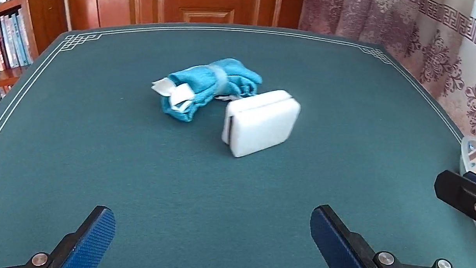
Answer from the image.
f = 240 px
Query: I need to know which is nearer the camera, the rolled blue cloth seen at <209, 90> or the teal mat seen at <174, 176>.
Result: teal mat
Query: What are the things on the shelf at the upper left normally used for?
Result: Reading
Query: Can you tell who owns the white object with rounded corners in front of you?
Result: No, I can't tell its owner.
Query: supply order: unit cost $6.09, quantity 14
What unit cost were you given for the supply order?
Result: The unit cost I was given is $6.09.
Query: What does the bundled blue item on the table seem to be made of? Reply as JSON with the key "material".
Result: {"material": "fabric"}
